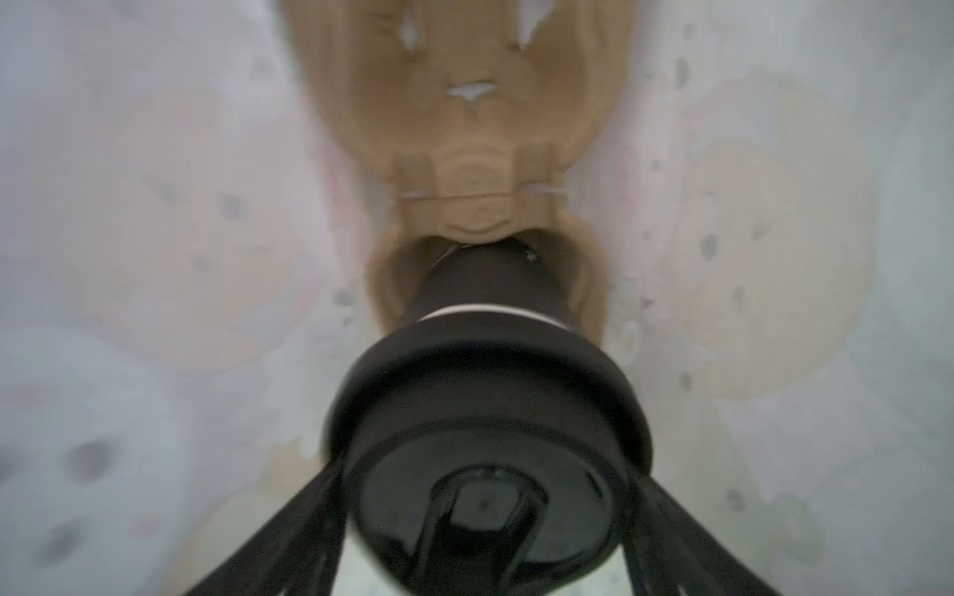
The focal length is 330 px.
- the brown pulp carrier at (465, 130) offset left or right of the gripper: left by 0.6 cm
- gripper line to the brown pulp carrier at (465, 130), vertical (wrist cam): up by 8.2 cm
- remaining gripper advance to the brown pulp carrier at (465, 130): 7.5 cm
